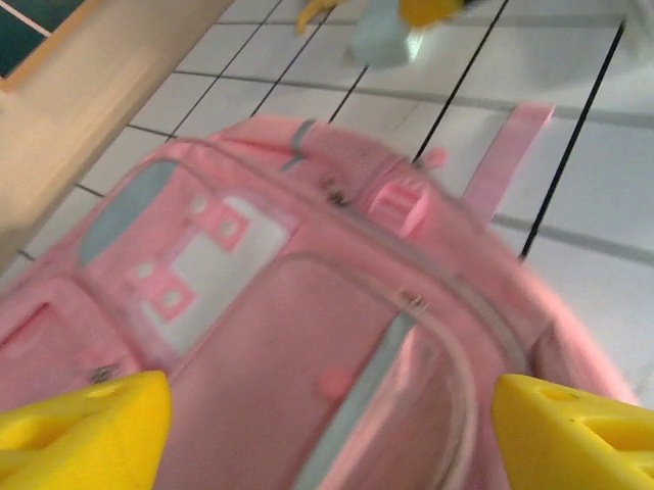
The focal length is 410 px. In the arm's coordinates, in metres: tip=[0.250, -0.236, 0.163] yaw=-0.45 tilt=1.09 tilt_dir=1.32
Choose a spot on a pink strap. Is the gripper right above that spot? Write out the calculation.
Pink strap: at (492, 179)
Going straight down, the gripper lands at: (409, 448)
Offset right in the picture ≈ 0.069 m
Offset up in the picture ≈ 0.175 m
Picture right, in the arm's axes = (cos(yaw), sin(yaw)) = (cos(-0.45), sin(-0.45)) = (0.900, -0.435)
Picture up, in the arm's axes = (-sin(yaw), cos(yaw)) = (0.435, 0.900)
Move = offset right · picture right + offset up · picture up = 0.069 · (0.900, -0.435) + 0.175 · (0.435, 0.900) = (0.138, 0.127) m
Goal = tip + move = (0.250, -0.236) + (0.138, 0.127) = (0.388, -0.109) m
Distance to move = √(0.138² + 0.127²) = 0.188 m
Lined up (within 0.02 m)? 0.188 ≥ 0.02, so no
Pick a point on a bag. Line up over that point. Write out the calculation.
Bag: at (330, 311)
Going straight down, the gripper lands at: (409, 448)
Offset right in the picture ≈ -0.032 m
Offset up in the picture ≈ 0.063 m
Picture right, in the arm's axes = (cos(yaw), sin(yaw)) = (cos(-0.45), sin(-0.45)) = (0.900, -0.435)
Picture up, in the arm's axes = (-sin(yaw), cos(yaw)) = (0.435, 0.900)
Move = offset right · picture right + offset up · picture up = -0.032 · (0.900, -0.435) + 0.063 · (0.435, 0.900) = (-0.001, 0.071) m
Goal = tip + move = (0.250, -0.236) + (-0.001, 0.071) = (0.249, -0.165) m
Distance to move = √((-0.001)² + 0.071²) = 0.071 m
Already lined up (within 0.02 m)? 0.071 ≥ 0.02, so no
